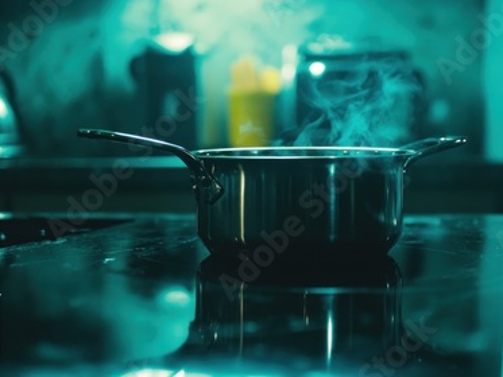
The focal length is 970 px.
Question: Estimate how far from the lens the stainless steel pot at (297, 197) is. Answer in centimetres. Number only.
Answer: 80

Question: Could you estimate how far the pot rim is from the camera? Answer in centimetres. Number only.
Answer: 96

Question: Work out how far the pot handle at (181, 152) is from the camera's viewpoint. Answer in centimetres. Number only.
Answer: 82

